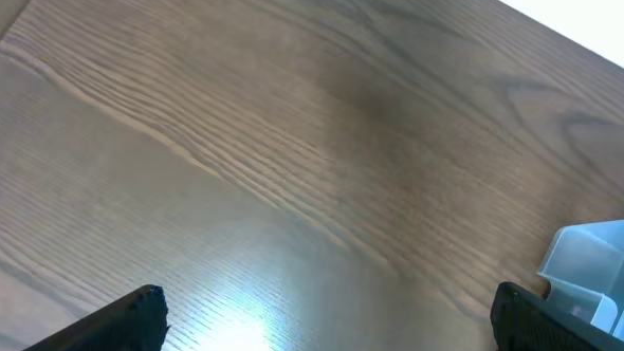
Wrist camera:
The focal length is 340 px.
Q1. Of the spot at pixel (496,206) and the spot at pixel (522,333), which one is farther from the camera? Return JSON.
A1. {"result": "spot at pixel (496,206)"}

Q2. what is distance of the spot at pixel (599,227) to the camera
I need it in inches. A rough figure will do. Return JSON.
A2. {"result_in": 13}

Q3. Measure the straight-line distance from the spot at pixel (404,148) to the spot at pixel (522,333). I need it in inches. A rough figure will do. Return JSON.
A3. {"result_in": 13}

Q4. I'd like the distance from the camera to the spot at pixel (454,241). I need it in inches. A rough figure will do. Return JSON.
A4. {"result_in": 15}

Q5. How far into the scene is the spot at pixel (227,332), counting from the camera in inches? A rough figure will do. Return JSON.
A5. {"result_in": 14}

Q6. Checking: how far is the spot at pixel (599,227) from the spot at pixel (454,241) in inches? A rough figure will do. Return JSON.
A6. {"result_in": 6}

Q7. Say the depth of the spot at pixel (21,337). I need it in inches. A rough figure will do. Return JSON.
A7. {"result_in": 14}

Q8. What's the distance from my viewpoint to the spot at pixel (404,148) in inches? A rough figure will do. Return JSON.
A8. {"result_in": 15}

